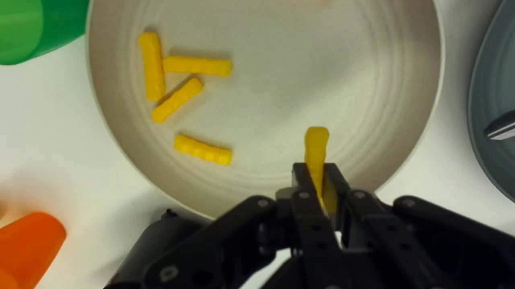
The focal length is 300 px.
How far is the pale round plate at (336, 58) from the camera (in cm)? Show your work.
True size: about 25.3 cm
Opposite edges: (100, 108), (432, 108)
Apparent size = 432 - 100 = 332 px
Depth = focal length * true size / apparent size = 300 * 25.3 / 332 = 22.9 cm
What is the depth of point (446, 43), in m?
0.215
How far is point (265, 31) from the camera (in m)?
0.223
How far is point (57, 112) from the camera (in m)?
0.282
